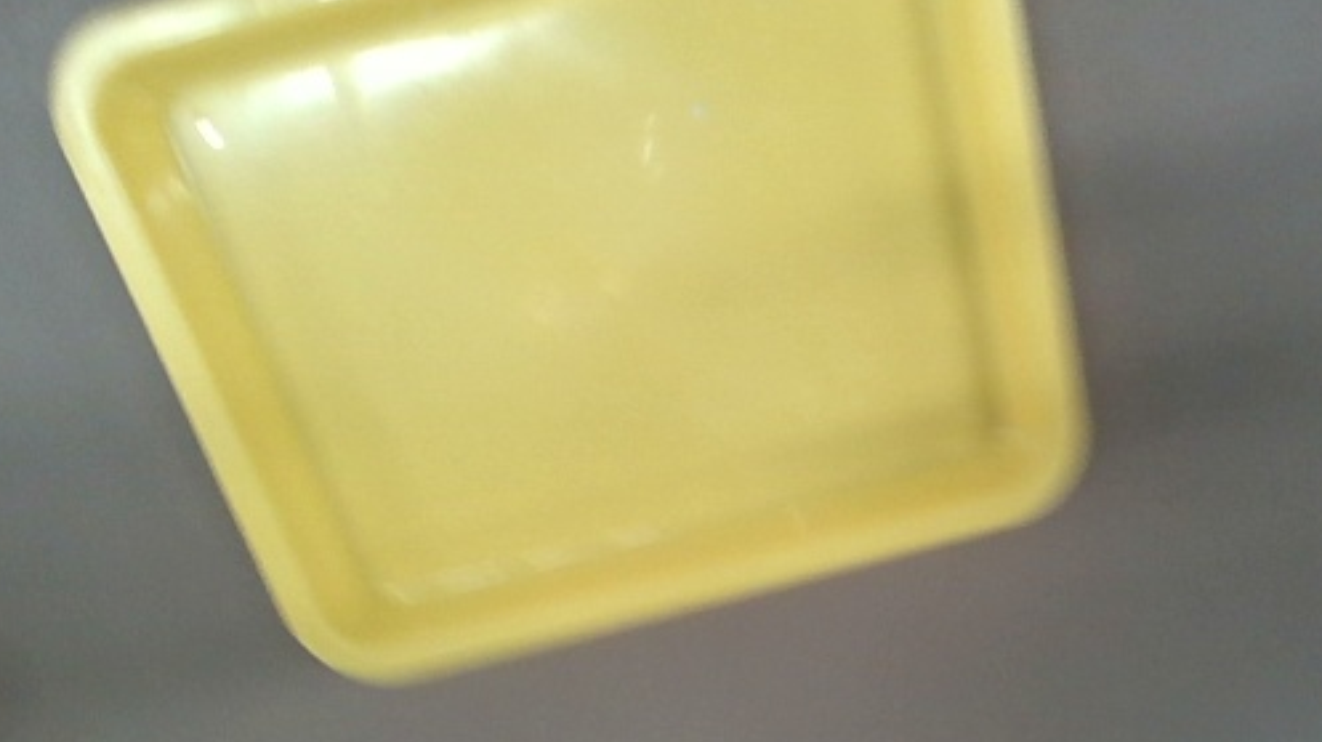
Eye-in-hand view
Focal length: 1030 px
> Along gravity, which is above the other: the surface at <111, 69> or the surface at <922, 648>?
surface at <111, 69>
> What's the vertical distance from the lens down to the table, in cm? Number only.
41.3
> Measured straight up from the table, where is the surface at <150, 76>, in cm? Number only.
1.7
